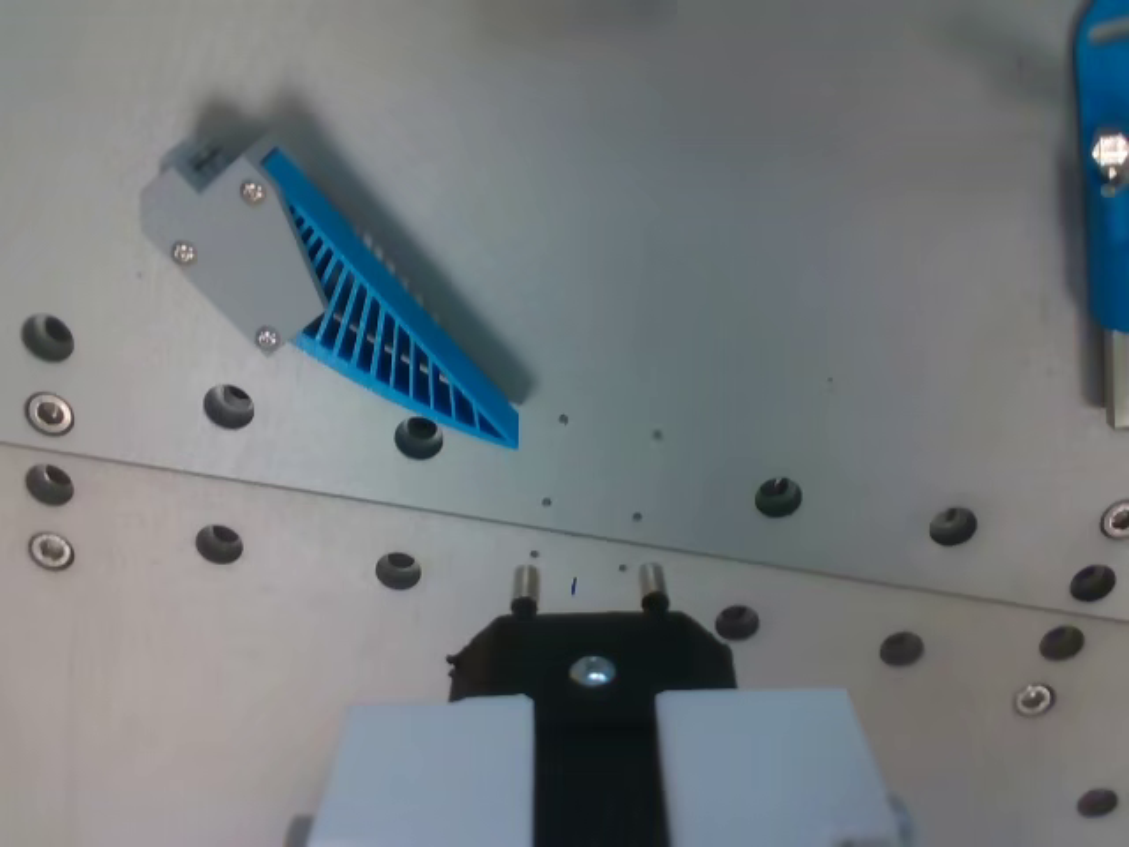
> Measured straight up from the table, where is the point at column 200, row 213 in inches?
1.6
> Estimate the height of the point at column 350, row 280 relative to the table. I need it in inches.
1.0
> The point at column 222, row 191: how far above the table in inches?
1.6
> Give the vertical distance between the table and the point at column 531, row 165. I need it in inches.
0.0
